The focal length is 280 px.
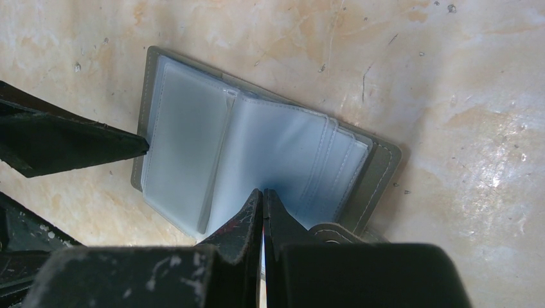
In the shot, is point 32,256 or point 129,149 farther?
point 129,149

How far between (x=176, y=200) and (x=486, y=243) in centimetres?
16.3

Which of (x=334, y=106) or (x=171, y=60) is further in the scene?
(x=171, y=60)

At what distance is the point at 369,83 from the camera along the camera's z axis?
124 millimetres

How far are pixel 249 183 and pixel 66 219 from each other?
0.232 meters

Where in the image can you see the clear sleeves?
[186,141]

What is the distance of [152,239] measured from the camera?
214 millimetres

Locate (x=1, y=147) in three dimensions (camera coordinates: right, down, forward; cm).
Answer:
(-14.9, -0.4, 15.1)

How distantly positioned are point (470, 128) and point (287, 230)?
0.276 ft

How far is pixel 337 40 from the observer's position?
0.418 ft

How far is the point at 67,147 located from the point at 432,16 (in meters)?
0.199

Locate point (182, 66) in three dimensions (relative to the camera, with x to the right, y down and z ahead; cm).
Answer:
(-5.4, -5.3, 16.4)

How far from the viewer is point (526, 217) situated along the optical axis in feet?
0.347

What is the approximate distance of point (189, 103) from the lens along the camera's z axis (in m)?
0.161

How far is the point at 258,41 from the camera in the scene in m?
0.146

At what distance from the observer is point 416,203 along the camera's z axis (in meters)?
0.123

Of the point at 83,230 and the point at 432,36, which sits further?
the point at 83,230

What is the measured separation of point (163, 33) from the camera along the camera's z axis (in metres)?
0.175
